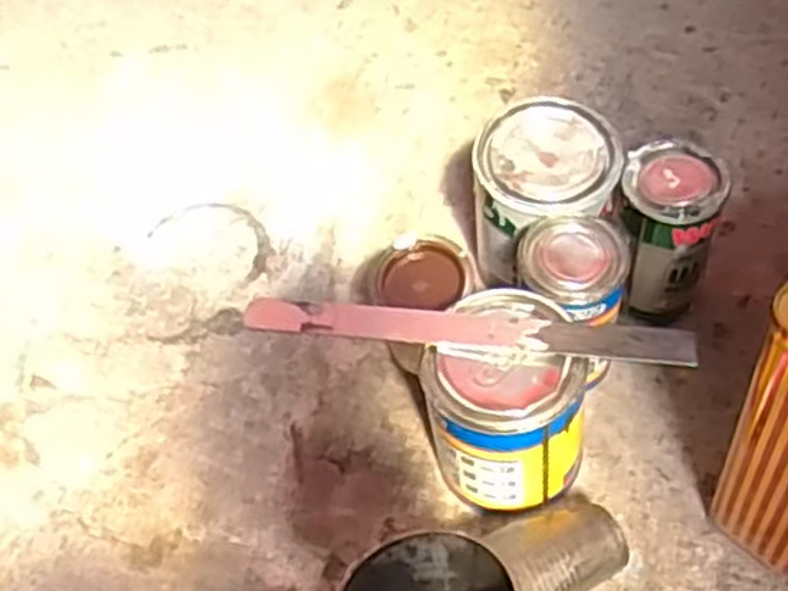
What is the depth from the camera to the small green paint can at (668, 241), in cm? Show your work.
Edges: (689, 140), (640, 318)
Actual span across the view ≈ 13.9 cm
Apparent span = √((689 − 640)² + (318 − 140)²) = 185 px
Focal length ≈ 930 px
Depth = focal length × actual span ÷ apparent span = 930 × 13.9 ÷ 185 = 69.9 cm
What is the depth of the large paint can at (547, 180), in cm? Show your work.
Edges: (513, 104), (513, 283)
Actual span across the view ≈ 13.9 cm
Apparent span = 283 − 104 = 179 px
Depth = focal length × actual span ÷ apparent span = 930 × 13.9 ÷ 179 = 72.2 cm
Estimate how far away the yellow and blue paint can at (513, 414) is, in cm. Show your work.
Edges: (502, 288), (503, 513)
Actual span across the view ≈ 15.5 cm
Apparent span = √((503 − 502)² + (513 − 288)²) = 225 px
Depth = focal length × actual span ÷ apparent span = 930 × 15.5 ÷ 225 = 64.1 cm
